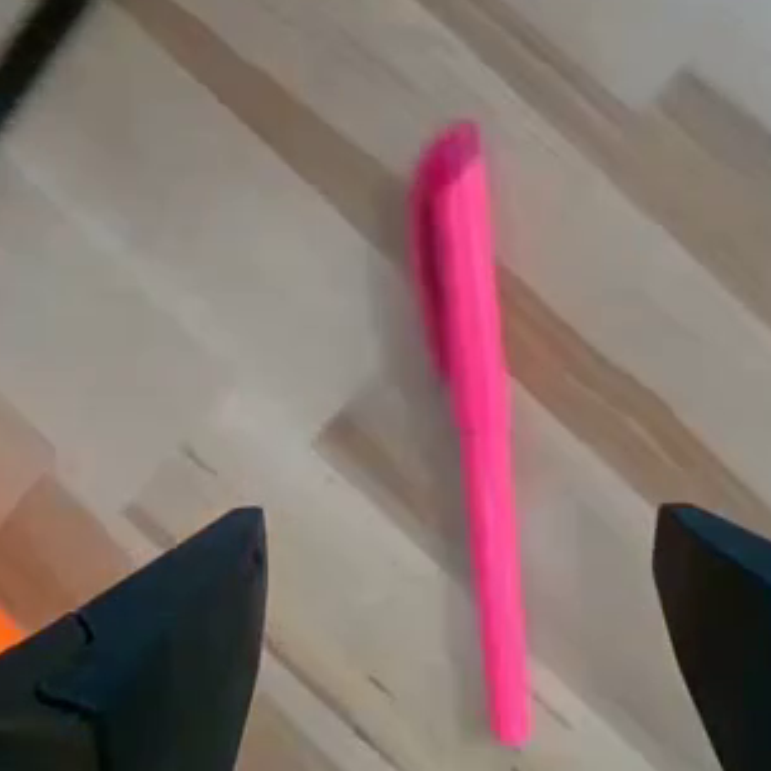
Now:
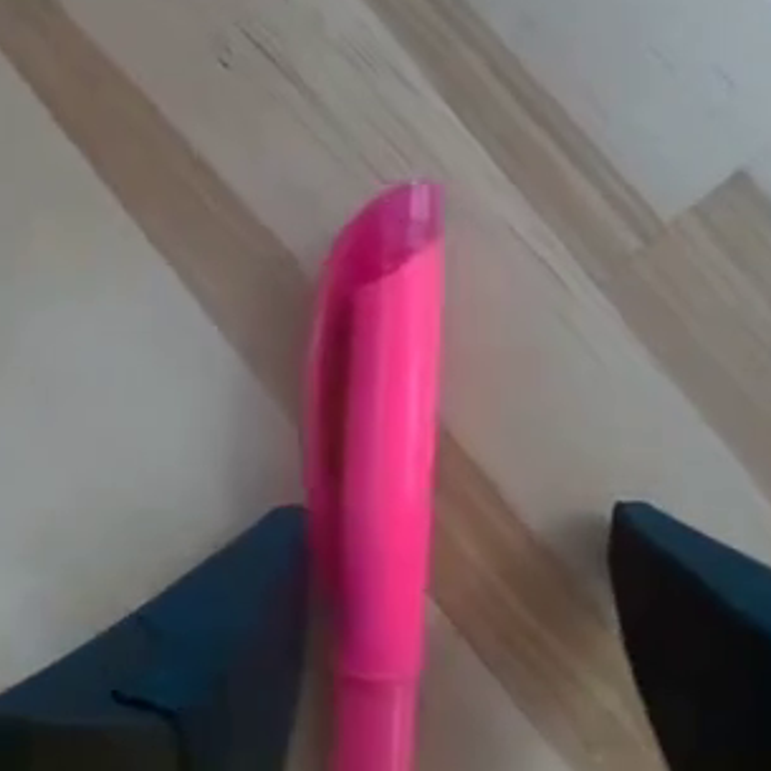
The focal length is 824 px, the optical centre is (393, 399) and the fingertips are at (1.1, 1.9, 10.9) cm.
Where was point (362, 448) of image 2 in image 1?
[456, 293]
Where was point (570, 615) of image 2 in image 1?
[603, 379]
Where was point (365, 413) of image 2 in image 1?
[453, 271]
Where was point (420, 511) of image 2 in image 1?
[493, 328]
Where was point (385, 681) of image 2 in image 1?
[492, 426]
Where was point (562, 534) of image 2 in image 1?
[591, 330]
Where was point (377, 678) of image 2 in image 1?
[485, 430]
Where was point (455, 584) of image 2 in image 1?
[529, 369]
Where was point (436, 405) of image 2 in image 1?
[494, 260]
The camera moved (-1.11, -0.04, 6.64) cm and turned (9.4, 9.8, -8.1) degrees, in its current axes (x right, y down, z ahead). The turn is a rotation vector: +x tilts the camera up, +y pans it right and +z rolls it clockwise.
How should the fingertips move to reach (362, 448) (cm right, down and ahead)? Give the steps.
Match in image 1: (456, 293)
Lens distortion: small
With the camera's turn undone = (456, 293) rotated by (-9.4, -9.8, 8.1) degrees = (320, 429)
Shift in x = 320 - 362 = -42 px
Pixels from centre = 320 - 393 = -73 px
Depth = (focal length × move right - pixels from centre × move ahead) / shift = (824 × (-1.11) - (-73) × 6.64) / (-42) = (-914.64 - (-484.72)) / (-42) = -429.92 / (-42) = 10.2 cm
Right of the camera = (x - centre x) × depth / focal length = (362 - 393) × 10.2 / 824 = -0.4 cm
Down from the camera = (y - centre y) × depth / focal length = (448 - 399) × 10.2 / 824 = 0.6 cm
From the fingertips = (right, down, depth) - fingertips = (-0.4, 0.6, 10.2) - (1.1, 1.9, 10.9) = (-1.5, -1.3, -0.7) cm
Would the fingertips close on that exact spot? maybe
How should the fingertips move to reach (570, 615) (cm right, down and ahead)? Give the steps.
Match in image 1: (603, 379)
Lens distortion: small
With the camera's turn undone = (603, 379) rotated by (-9.4, -9.8, 8.1) degrees = (451, 533)
Shift in x = 451 - 570 = -119 px
Pixels from centre = 451 - 393 = 58 px
Depth = (focal length × move right - pixels from centre × move ahead) / shift = (824 × (-1.11) - 58 × 6.64) / (-119) = (-914.64 - 385.12) / (-119) = -1299.76 / (-119) = 10.9 cm
Right of the camera = (x - centre x) × depth / focal length = (570 - 393) × 10.9 / 824 = 2.3 cm
Down from the camera = (y - centre y) × depth / focal length = (615 - 399) × 10.9 / 824 = 2.9 cm
From the fingertips = (right, down, depth) - fingertips = (2.3, 2.9, 10.9) - (1.1, 1.9, 10.9) = (1.2, 1.0, 0.0) cm
Would the fingertips close on that exact spot? yes
